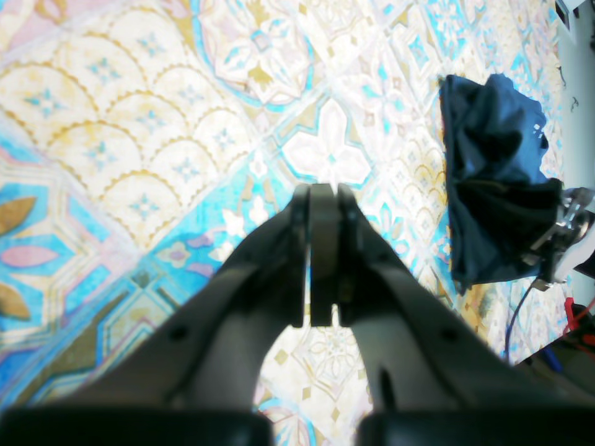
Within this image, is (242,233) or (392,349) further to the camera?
(242,233)

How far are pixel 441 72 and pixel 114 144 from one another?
1.095ft

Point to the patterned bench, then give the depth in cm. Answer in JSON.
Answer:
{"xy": [105, 124], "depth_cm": 16.0}

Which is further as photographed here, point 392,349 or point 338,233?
point 338,233

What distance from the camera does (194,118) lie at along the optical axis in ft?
0.609

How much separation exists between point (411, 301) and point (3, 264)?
15.1 cm

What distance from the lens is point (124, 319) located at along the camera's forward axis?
15.8cm

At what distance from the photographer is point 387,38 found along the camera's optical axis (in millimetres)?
298

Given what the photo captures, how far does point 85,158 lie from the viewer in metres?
0.154

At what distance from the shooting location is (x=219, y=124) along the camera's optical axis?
0.636 feet

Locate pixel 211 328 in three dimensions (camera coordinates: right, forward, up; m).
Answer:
(-0.016, 0.066, -0.020)

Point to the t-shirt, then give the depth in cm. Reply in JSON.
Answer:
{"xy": [492, 186], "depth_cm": 34.3}

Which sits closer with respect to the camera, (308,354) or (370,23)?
(308,354)

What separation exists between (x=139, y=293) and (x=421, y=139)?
0.905ft

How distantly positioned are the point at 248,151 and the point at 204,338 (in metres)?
0.155

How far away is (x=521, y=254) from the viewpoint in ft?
1.135

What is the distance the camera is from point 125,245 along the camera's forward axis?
16.1 cm

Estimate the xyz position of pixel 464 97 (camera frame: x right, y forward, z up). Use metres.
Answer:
(0.190, 0.370, 0.143)

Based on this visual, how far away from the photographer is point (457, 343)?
0.060 metres
